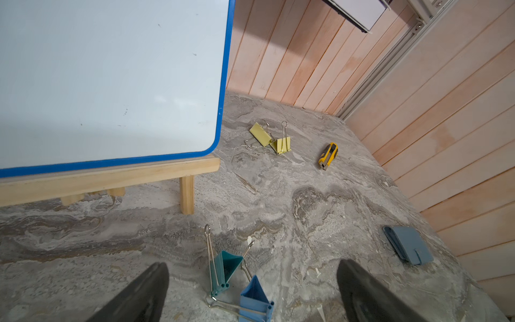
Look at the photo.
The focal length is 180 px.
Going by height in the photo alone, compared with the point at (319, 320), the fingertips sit higher.
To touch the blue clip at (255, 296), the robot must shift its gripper 2 millimetres to the right, 109 millimetres down and 46 millimetres forward.
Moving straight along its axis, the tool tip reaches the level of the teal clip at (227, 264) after 63 millimetres.
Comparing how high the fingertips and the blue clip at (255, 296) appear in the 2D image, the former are higher.
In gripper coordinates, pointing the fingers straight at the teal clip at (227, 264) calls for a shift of 27 millimetres to the left and 86 millimetres down.
